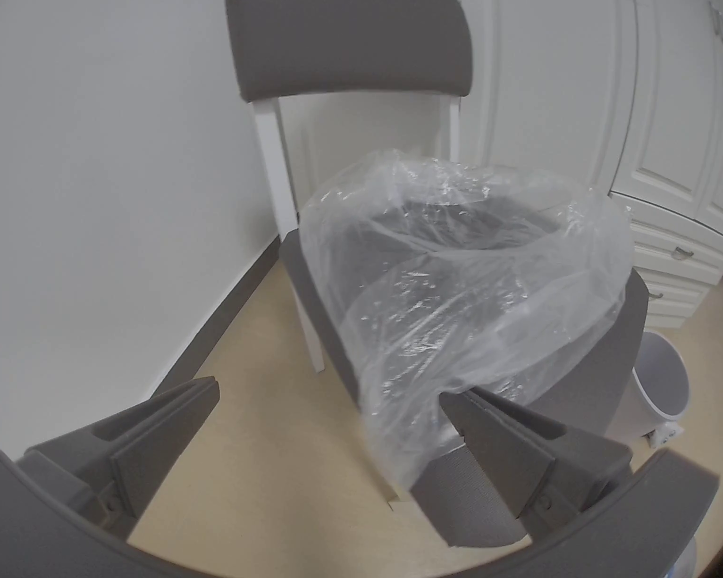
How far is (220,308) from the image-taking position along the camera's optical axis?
26.48 inches

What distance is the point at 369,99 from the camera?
1.366 ft

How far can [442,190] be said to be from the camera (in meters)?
0.274

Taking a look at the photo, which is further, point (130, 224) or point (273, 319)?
point (273, 319)

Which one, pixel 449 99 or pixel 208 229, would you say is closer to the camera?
pixel 449 99

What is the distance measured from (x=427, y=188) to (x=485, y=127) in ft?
1.003

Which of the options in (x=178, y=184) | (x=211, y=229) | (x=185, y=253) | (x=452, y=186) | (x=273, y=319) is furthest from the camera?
(x=273, y=319)

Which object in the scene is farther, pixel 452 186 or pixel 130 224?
pixel 130 224

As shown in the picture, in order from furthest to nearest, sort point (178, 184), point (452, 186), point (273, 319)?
point (273, 319) > point (178, 184) > point (452, 186)

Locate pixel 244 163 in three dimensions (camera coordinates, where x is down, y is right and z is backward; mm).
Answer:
(-399, -367, -654)

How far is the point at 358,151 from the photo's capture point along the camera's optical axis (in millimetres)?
504

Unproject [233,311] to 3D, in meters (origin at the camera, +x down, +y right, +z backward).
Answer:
(0.081, -0.416, -0.733)

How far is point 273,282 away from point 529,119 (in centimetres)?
89.1

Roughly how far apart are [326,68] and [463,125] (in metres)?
0.332

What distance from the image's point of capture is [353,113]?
1.457ft

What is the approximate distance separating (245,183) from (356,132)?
1.387 feet

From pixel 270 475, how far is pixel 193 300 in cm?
47.4

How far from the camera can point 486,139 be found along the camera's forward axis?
1.391 feet

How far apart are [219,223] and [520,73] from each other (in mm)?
813

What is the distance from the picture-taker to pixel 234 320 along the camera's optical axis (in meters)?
0.737

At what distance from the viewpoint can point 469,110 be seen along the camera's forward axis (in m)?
0.392

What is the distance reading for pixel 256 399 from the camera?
1.831ft

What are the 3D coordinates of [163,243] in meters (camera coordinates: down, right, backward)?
(-0.096, -0.454, -0.445)
